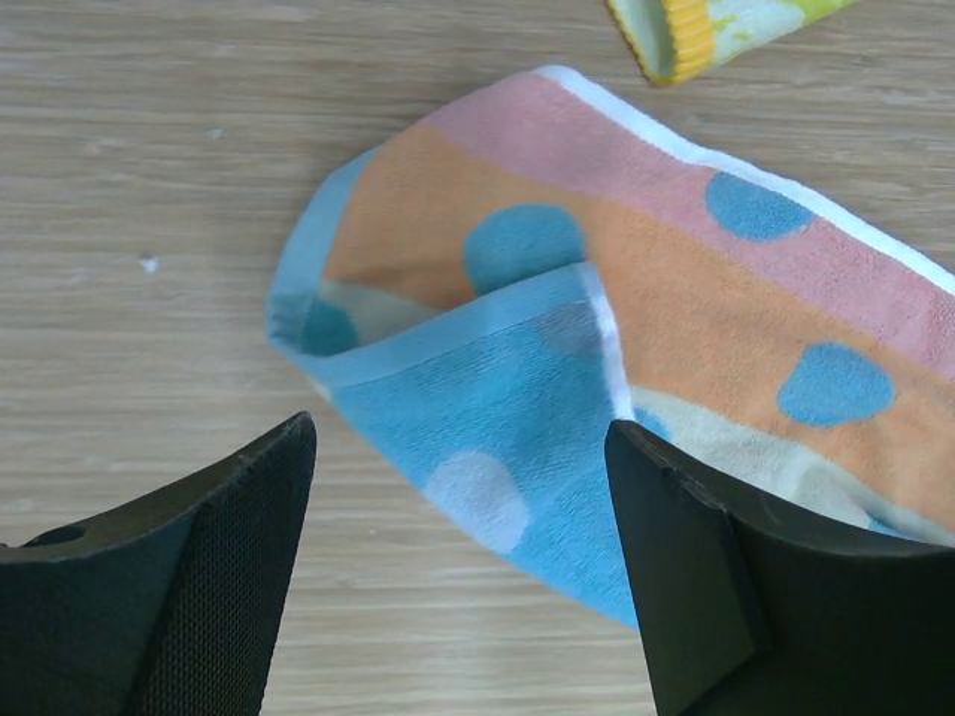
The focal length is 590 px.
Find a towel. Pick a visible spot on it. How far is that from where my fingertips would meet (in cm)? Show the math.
Where the fingertips would meet: pixel (465, 433), depth ≈ 14.9 cm
Towel: pixel (539, 269), depth ≈ 21.9 cm
Ahead = object depth − fingertip depth = 21.9 − 14.9 = 7.0 cm
Right of the fingertips ≈ 2.6 cm
Down from the fingertips ≈ -5.3 cm
Straight-line distance = √(ahead² + right² + down²) = √(7.0² + 2.6² + (-5.3)²) = 9.2 cm
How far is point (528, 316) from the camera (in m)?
0.210
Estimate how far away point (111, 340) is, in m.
0.216
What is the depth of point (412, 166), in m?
0.207
